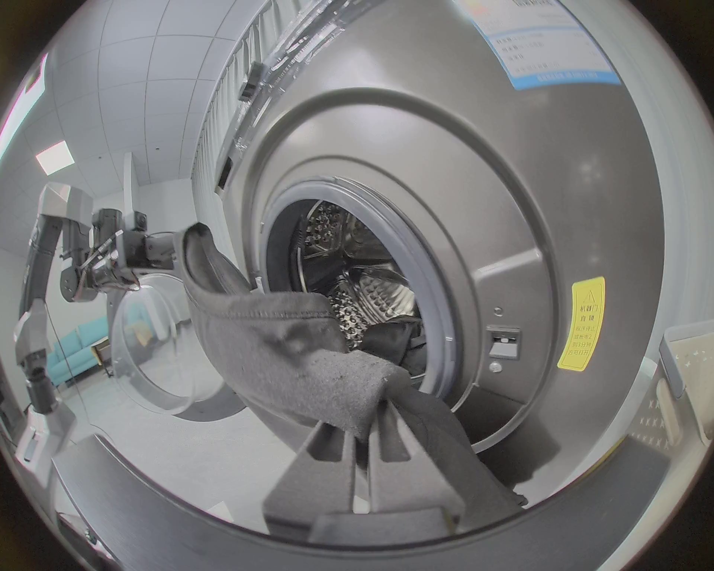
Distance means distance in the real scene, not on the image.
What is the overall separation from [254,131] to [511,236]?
12.57 inches

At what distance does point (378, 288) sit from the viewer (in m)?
0.58

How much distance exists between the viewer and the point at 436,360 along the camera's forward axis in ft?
0.51

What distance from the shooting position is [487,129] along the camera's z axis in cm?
7.5

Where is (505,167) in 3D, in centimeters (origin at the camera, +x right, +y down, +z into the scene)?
(7.9, -6.2, 7.8)

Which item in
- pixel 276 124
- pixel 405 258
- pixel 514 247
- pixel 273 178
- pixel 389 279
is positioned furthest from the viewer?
pixel 389 279

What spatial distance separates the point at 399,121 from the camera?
105mm

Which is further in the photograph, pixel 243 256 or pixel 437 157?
pixel 243 256

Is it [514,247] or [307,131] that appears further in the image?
[307,131]

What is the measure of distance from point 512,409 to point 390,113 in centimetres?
24.2

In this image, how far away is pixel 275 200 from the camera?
24.6cm

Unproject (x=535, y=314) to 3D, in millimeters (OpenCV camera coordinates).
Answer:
(108, 18, 91)

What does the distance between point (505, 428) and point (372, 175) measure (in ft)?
0.80

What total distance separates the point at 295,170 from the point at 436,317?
0.21 metres

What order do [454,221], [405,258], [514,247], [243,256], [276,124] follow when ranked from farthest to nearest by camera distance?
1. [243,256]
2. [276,124]
3. [405,258]
4. [454,221]
5. [514,247]

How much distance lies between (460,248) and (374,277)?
459 mm

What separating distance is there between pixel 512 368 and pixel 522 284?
63 millimetres

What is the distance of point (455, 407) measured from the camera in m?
0.15

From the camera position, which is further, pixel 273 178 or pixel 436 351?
pixel 273 178

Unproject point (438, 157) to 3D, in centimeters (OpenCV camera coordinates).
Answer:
(5.0, -7.9, 10.2)

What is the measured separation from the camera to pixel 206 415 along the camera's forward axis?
1.127ft

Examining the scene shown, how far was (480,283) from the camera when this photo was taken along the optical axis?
11.5 centimetres

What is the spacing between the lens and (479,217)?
0.332 feet
